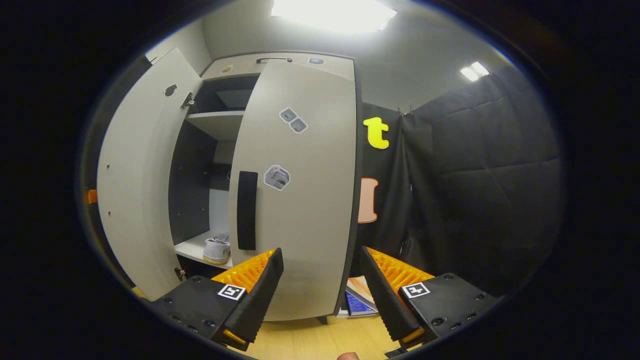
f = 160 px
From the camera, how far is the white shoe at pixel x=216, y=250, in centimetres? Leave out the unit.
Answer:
28.4
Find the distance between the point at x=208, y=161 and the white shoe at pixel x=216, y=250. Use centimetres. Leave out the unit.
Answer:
37.3
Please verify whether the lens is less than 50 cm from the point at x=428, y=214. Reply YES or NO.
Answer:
NO
